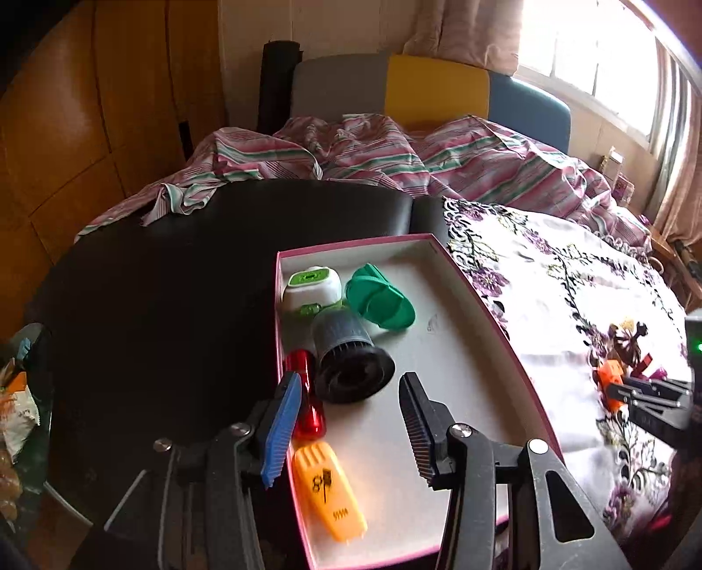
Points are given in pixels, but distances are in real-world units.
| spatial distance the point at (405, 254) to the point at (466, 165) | 19 in |
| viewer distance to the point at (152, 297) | 12 in |
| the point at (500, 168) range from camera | 22 in |
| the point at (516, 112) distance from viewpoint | 25 in |
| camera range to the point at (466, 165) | 24 in |
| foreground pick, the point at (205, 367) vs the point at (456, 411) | The point at (456, 411) |
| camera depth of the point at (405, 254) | 12 in |
